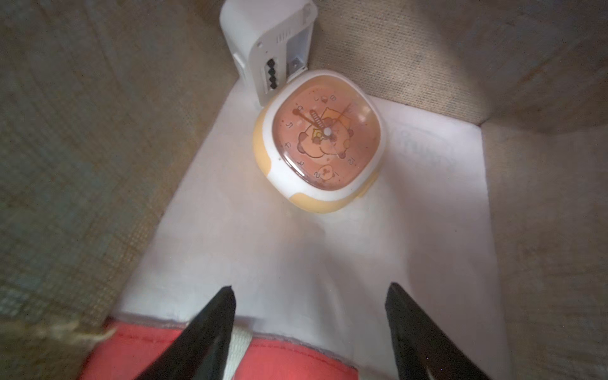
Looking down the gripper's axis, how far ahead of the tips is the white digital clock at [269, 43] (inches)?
Approximately 3.7 in.
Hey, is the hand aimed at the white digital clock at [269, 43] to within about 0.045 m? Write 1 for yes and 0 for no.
0
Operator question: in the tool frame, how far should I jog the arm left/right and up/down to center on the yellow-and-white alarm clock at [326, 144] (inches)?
Right 0.6 in / up 1.8 in.
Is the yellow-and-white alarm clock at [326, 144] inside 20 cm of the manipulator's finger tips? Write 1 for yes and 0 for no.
1
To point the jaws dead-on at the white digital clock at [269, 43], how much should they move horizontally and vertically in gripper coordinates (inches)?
Left 0.9 in / up 4.1 in.
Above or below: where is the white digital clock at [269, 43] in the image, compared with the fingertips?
Above.
